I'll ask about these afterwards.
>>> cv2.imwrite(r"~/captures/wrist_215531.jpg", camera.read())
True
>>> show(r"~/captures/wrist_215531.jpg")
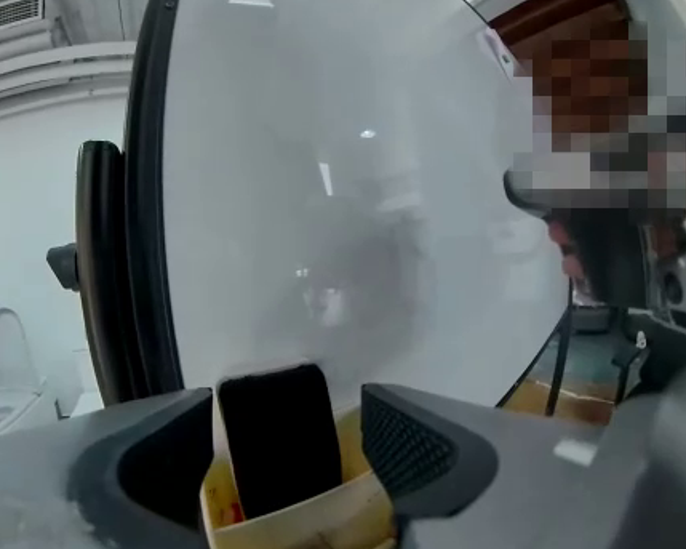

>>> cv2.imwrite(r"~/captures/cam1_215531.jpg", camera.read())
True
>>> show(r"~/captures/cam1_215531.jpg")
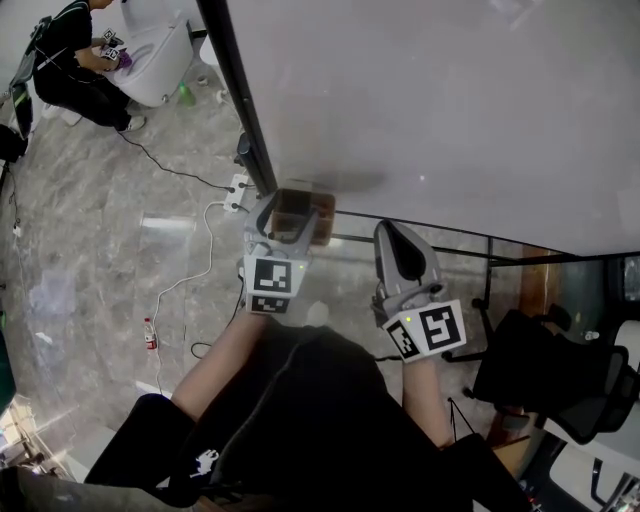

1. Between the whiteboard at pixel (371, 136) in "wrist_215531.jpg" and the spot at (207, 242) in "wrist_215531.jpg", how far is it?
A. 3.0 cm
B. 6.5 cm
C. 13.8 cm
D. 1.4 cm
C
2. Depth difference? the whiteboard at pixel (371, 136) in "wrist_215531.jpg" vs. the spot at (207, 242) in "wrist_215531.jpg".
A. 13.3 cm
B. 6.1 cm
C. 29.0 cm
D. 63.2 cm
B
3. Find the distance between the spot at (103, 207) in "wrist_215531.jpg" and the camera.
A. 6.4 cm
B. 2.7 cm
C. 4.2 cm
A
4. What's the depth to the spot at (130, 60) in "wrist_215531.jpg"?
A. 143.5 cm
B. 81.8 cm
B
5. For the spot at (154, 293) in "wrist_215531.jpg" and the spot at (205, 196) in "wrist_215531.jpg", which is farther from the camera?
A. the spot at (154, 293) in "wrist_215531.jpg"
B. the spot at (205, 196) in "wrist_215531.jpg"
B
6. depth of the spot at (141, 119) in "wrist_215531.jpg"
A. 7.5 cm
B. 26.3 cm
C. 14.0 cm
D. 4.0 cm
A
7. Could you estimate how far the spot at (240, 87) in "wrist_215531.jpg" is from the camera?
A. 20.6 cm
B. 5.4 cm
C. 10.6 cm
C
